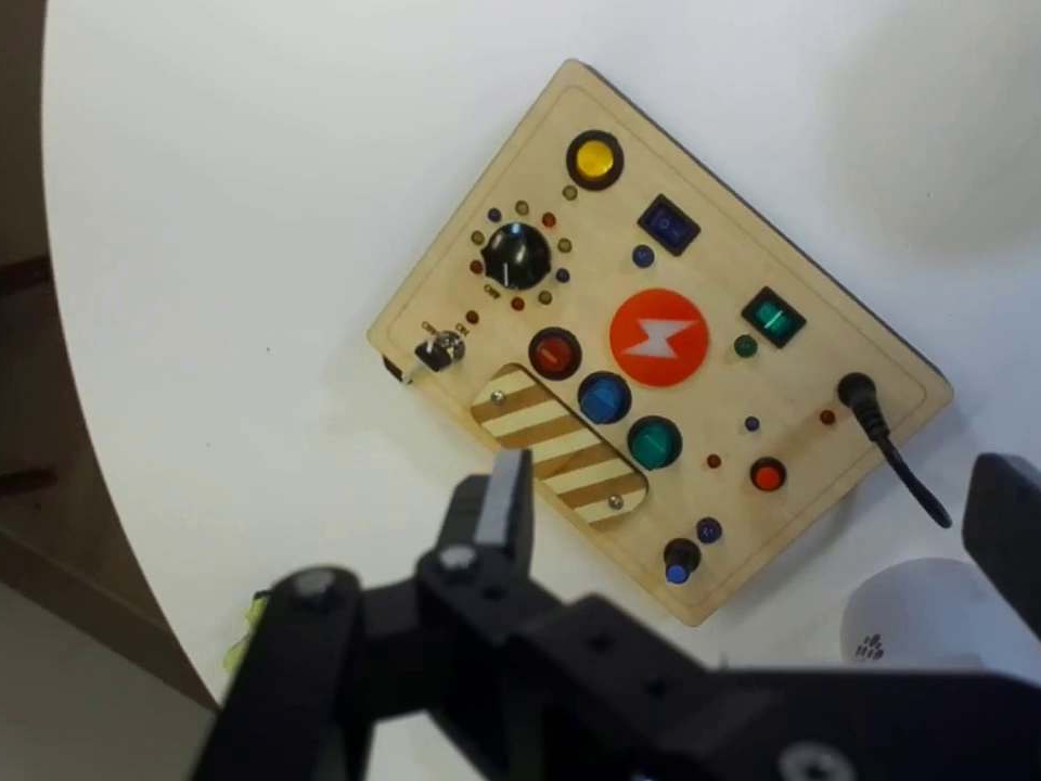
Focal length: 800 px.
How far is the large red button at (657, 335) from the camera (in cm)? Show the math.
Real size ≈ 3.9 cm
Edges: (633, 295), (684, 380)
Apparent size = sqrt((684 - 633)^2 + (380 - 295)^2) = 99 px
Depth = focal length * real size / apparent size = 800 * 3.9 / 99 = 31.5 cm
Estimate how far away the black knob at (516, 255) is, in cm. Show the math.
Real size ≈ 2.6 cm
Edges: (516, 222), (516, 289)
Apparent size = 289 - 222 = 67 px
Depth = focal length * real size / apparent size = 800 * 2.6 / 67 = 31.0 cm
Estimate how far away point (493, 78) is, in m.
0.339
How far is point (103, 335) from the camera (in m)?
0.426
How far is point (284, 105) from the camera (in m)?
0.365
